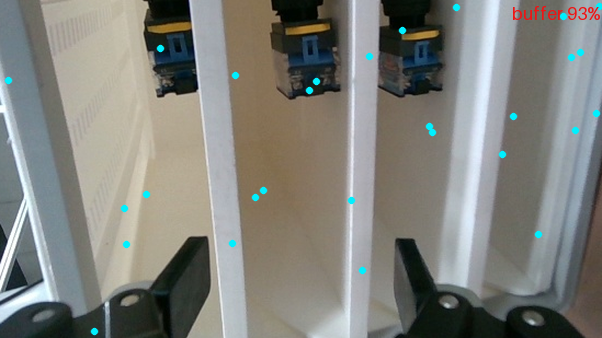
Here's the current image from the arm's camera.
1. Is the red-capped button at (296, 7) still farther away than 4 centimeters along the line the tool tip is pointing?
yes
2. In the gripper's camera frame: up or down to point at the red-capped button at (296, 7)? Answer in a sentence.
Shift up, then it points at the red-capped button at (296, 7).
